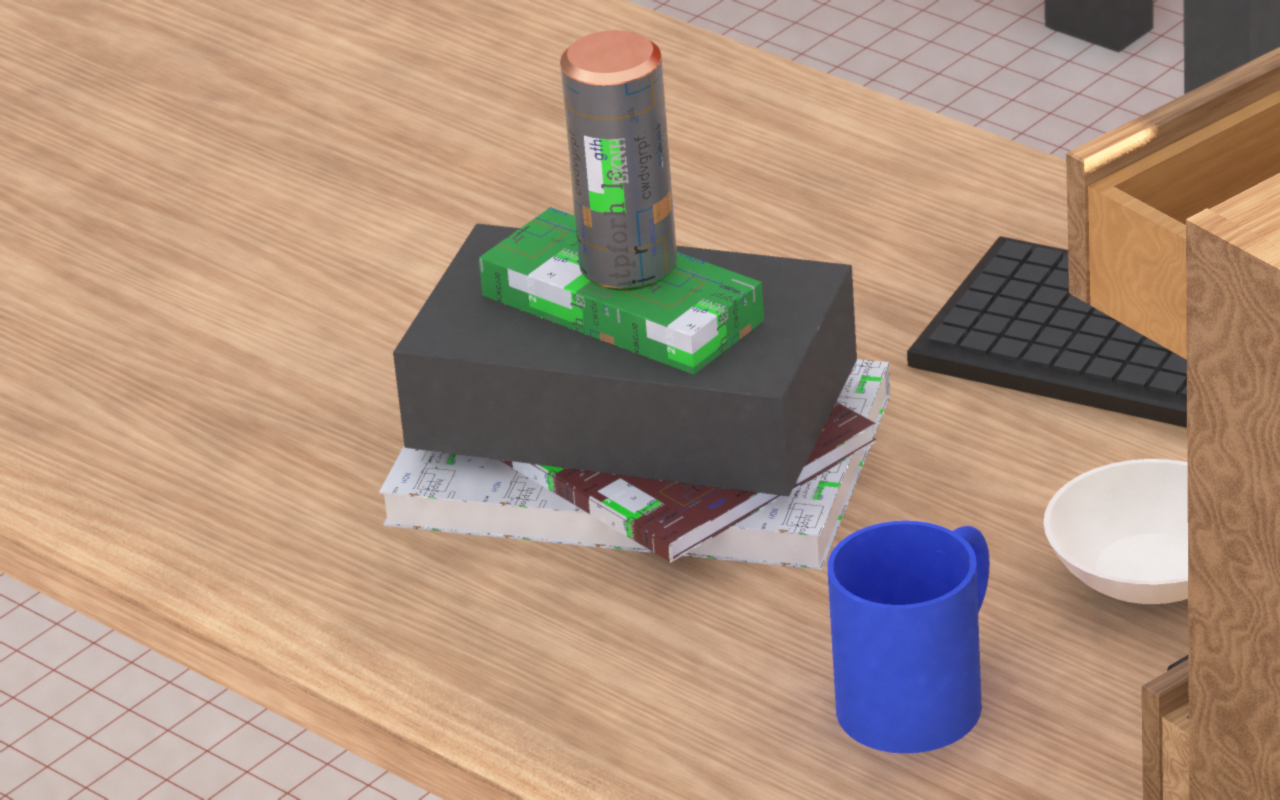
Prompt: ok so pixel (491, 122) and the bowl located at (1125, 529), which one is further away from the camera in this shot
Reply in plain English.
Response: Pixel (491, 122) is further away.

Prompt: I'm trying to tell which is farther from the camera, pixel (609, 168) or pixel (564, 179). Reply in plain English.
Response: Looks like pixel (564, 179).

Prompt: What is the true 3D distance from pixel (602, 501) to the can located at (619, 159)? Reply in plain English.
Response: About 0.19 metres.

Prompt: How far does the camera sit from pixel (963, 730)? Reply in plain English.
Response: Its depth is about 2.29 metres.

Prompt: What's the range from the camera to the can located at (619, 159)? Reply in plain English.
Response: Depth: 2.38 metres.

